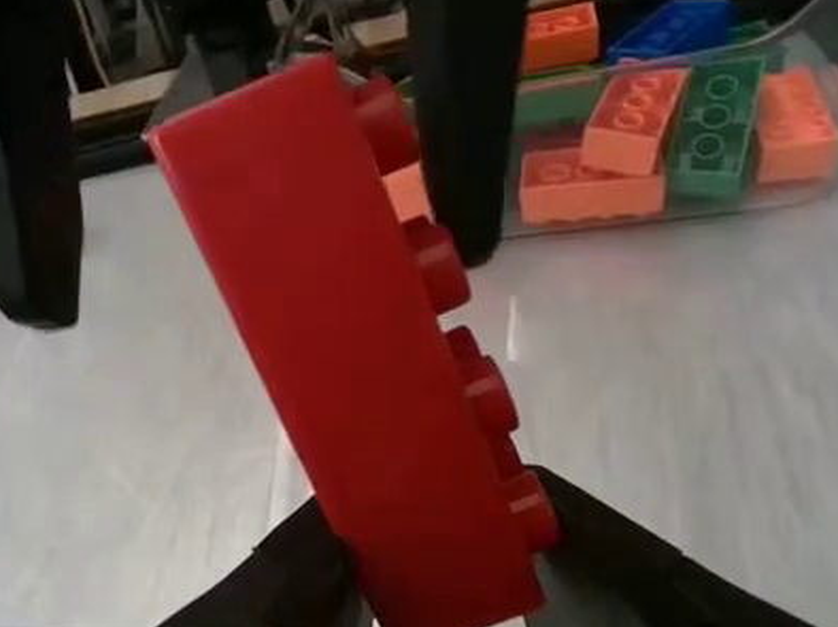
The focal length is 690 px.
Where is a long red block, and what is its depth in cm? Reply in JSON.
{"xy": [352, 330], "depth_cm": 7.5}
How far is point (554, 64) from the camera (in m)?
0.381
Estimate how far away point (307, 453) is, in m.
0.078
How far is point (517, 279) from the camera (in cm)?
33.0
